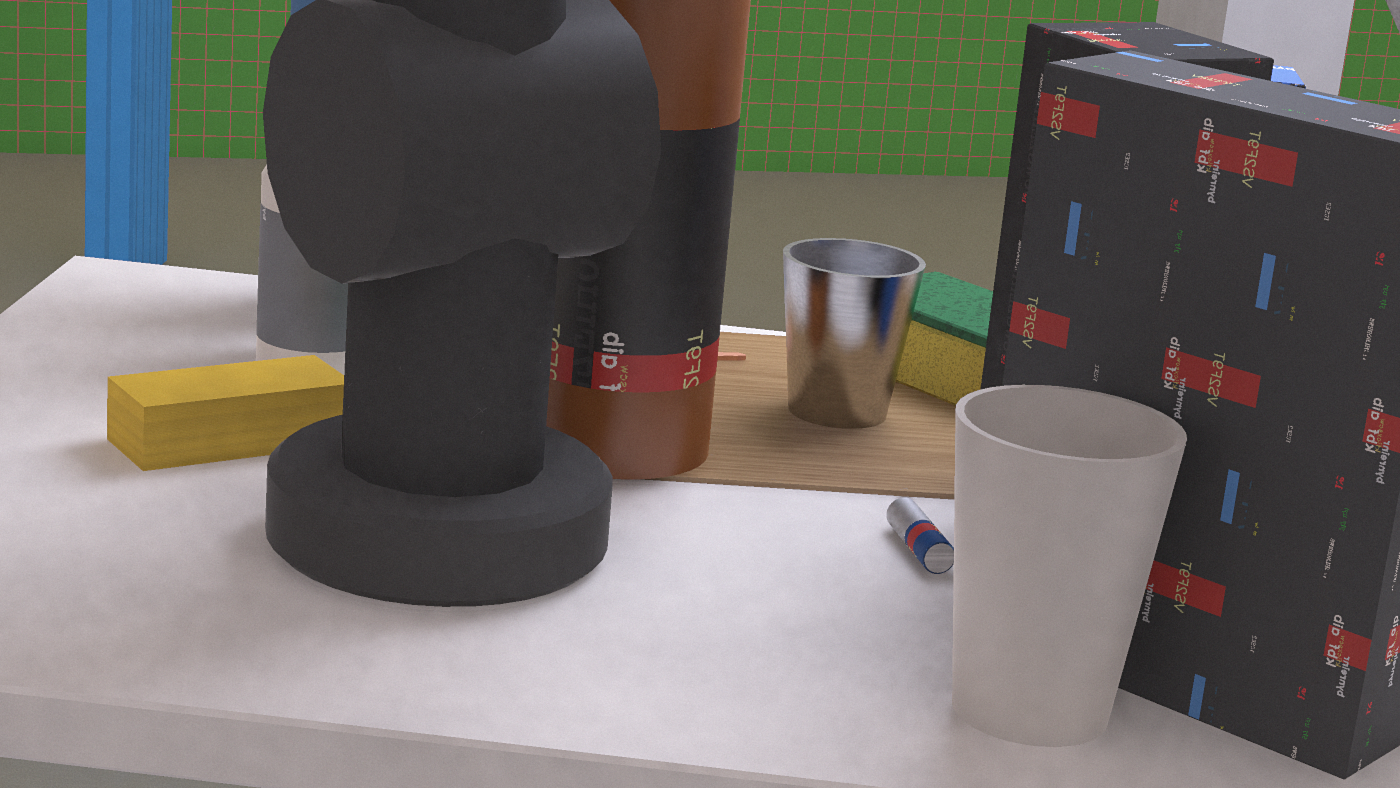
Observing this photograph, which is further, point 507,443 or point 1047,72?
point 507,443

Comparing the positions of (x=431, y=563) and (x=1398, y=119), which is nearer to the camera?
(x=1398, y=119)

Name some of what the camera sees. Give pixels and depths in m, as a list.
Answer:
- block [218, 409]: 1.047 m
- battery [920, 535]: 1.010 m

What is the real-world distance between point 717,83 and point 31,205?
3.354 m

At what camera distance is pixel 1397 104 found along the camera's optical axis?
5215 millimetres

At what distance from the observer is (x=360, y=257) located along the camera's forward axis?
897mm

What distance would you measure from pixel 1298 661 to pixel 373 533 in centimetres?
33.8

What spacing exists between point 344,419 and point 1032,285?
0.273 meters

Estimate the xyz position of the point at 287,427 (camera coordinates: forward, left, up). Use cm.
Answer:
(106.8, 17.9, -1.5)

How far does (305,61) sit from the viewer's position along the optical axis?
2.989ft

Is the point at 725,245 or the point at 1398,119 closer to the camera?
the point at 1398,119

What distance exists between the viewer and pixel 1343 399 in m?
0.829

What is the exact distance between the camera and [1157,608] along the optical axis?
89.4 centimetres

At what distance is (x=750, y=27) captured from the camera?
4.793 m

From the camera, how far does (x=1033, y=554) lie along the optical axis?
2.729 ft

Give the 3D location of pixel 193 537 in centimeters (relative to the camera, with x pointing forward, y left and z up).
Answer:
(97.3, 20.0, -5.7)

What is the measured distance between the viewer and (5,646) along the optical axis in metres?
0.865

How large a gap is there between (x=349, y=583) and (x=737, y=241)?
345.3 cm
